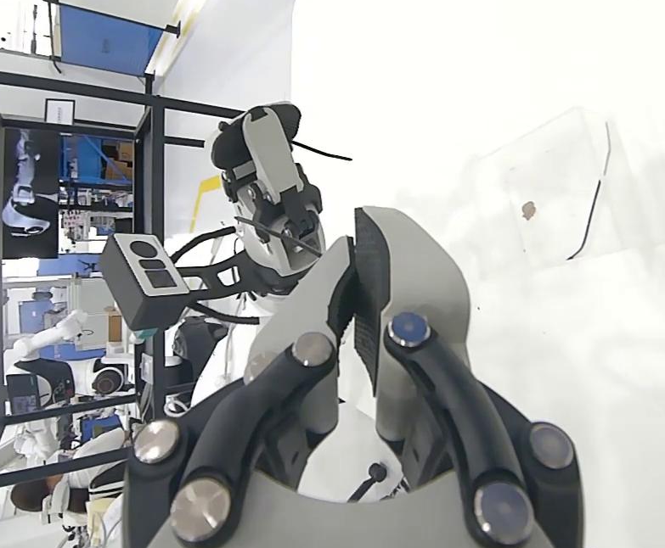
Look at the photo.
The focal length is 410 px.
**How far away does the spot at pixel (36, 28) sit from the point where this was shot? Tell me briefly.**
Roughly 11.2 ft.

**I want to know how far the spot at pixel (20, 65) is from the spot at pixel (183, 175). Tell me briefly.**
Roughly 6.1 ft in a straight line.

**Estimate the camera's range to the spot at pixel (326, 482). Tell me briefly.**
Maybe 5.5 ft.

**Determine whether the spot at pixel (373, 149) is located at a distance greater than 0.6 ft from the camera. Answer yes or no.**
yes

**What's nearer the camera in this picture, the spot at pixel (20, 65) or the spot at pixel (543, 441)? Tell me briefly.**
It looks like the spot at pixel (543, 441) is nearer.

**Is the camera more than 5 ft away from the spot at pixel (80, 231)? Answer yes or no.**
yes

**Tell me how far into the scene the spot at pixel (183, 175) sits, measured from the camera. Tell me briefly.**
Somewhere near 11.2 ft.

